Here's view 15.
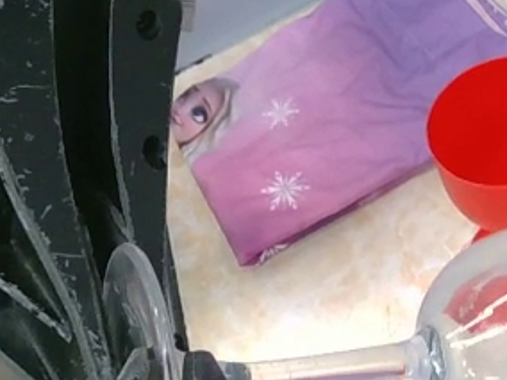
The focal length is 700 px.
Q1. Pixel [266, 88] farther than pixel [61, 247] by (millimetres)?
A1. Roughly 506 mm.

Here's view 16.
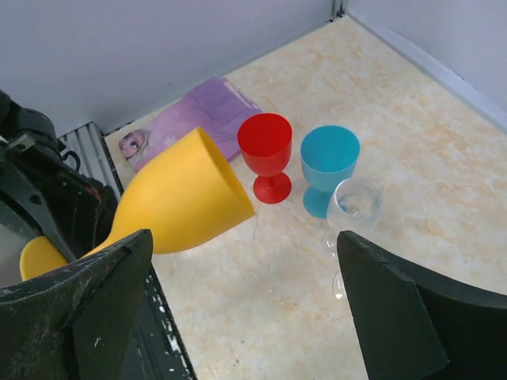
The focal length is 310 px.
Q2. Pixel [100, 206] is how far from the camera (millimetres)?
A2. Roughly 321 mm.

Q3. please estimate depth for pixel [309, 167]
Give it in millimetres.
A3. Roughly 427 mm.

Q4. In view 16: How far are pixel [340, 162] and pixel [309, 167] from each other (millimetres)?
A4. Roughly 94 mm.

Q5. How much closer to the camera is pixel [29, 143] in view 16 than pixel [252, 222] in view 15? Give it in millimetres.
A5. 333 mm.

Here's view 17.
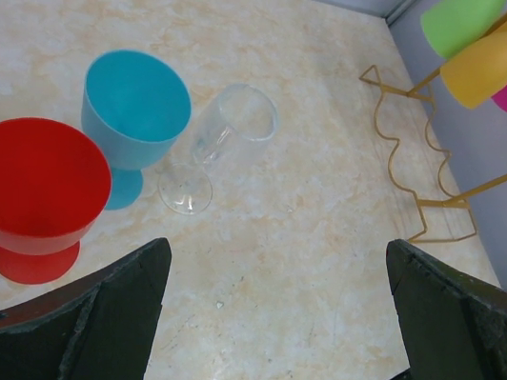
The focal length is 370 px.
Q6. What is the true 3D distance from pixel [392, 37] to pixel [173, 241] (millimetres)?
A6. Roughly 743 mm.

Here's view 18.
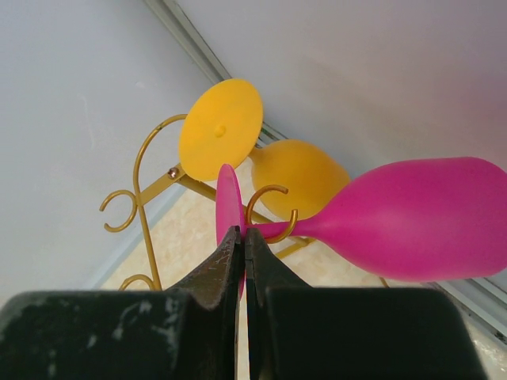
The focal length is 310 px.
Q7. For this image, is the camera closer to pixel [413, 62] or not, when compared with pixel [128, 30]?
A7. Yes.

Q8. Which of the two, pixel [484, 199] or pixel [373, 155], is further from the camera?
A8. Pixel [373, 155].

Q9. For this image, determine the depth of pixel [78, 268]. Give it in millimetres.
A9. Roughly 660 mm.

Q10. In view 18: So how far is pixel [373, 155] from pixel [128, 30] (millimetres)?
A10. Roughly 392 mm.

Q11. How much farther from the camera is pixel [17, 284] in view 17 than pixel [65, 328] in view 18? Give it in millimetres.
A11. 321 mm.

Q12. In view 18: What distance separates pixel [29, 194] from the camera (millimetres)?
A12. Roughly 504 mm.

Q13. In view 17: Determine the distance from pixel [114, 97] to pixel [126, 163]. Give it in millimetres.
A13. Roughly 69 mm.

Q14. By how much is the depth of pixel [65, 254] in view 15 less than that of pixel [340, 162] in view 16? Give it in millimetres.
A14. 330 mm.

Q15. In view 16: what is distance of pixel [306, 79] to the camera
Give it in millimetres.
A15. Roughly 733 mm.

